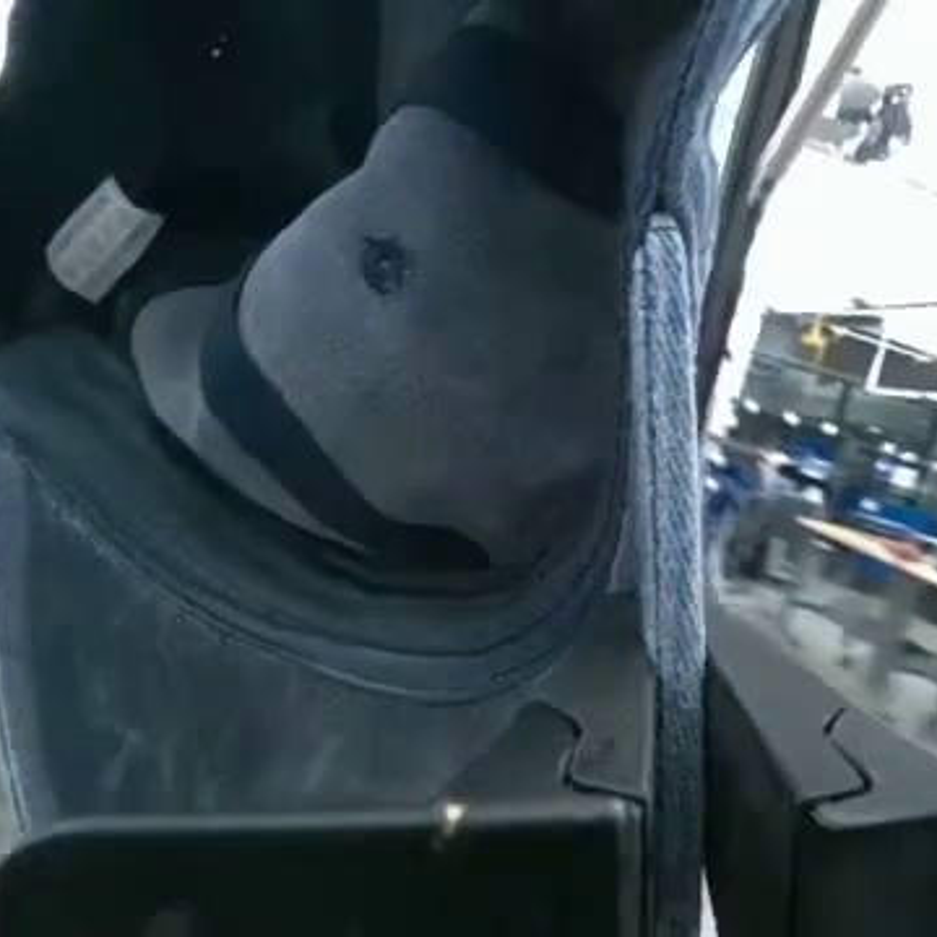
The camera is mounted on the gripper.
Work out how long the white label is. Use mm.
Around 24 mm.
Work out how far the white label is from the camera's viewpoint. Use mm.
Around 189 mm.
